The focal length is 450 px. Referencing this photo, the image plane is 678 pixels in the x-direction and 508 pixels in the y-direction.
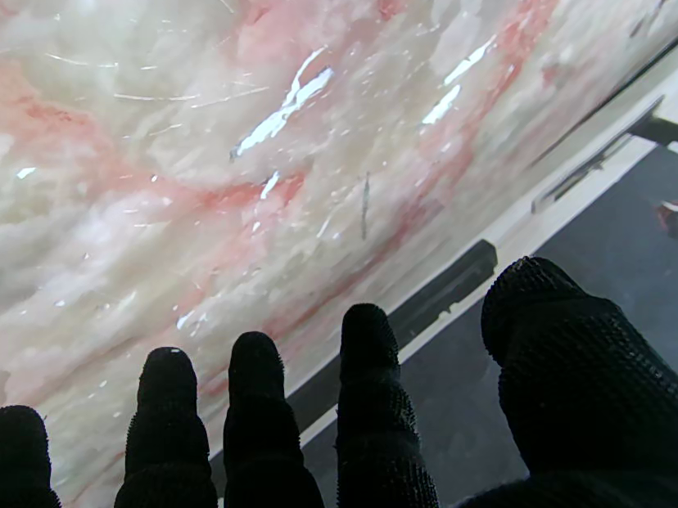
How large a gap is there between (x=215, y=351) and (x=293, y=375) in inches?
9.06

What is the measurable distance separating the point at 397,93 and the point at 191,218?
13.9cm

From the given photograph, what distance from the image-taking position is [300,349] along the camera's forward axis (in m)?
0.517

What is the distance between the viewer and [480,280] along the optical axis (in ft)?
1.991

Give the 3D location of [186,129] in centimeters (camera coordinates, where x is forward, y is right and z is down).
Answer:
(16.3, -5.8, -4.7)

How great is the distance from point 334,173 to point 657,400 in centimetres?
22.8

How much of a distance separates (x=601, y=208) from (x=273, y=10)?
2.019 ft

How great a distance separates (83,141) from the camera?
0.134m

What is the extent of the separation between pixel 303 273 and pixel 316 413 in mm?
251

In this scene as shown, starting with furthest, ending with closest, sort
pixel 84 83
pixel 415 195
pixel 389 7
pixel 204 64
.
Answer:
1. pixel 415 195
2. pixel 389 7
3. pixel 204 64
4. pixel 84 83

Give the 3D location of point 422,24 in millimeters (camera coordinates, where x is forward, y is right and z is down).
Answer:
(231, 40, -113)

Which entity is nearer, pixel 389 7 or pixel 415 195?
pixel 389 7

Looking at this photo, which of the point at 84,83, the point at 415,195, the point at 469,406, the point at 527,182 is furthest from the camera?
the point at 527,182

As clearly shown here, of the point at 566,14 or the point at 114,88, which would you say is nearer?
the point at 114,88

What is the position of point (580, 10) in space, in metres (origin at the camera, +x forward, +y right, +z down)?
(0.381, 0.186, -0.190)

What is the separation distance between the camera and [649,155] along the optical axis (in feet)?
2.258

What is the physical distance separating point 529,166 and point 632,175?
0.136 metres

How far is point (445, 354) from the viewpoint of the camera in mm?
555

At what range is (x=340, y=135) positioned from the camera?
9.79 inches

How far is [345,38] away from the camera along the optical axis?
0.194 meters

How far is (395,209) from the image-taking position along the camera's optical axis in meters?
0.403

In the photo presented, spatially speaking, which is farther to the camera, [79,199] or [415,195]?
[415,195]

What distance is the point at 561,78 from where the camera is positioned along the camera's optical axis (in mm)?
485
